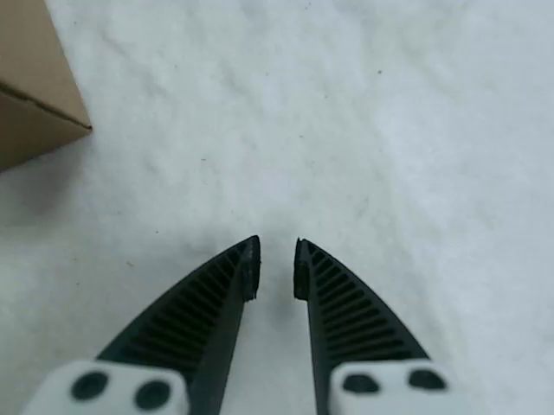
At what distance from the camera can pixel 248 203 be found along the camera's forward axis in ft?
0.63

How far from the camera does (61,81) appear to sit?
168 millimetres

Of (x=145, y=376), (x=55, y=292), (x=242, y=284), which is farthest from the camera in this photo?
(x=55, y=292)

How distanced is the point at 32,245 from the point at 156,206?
6.1 cm

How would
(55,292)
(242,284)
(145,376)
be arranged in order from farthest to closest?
(55,292), (242,284), (145,376)

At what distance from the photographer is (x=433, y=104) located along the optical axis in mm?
201

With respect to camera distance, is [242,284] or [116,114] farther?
[116,114]

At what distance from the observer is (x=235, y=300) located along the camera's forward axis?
0.12 m

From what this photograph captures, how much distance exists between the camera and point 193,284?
0.11 meters

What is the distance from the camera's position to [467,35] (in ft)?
0.68

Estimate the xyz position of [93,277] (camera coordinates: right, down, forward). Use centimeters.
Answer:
(-9.0, 3.3, 18.5)

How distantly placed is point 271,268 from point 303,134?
6.9cm

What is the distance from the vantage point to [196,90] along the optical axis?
197 millimetres

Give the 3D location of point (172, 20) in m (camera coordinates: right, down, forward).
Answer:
(-0.057, -0.096, 0.201)

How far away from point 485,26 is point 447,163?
78mm

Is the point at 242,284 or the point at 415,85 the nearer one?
the point at 242,284

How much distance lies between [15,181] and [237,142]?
10.8 cm

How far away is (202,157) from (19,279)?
0.10m

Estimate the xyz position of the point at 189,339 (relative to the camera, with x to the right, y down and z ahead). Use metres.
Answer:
(-0.022, 0.031, 0.092)

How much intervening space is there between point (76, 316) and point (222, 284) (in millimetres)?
103

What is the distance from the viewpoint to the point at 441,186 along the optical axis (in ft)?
0.65

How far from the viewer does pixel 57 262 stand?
0.609ft

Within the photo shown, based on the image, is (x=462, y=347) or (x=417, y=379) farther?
(x=462, y=347)
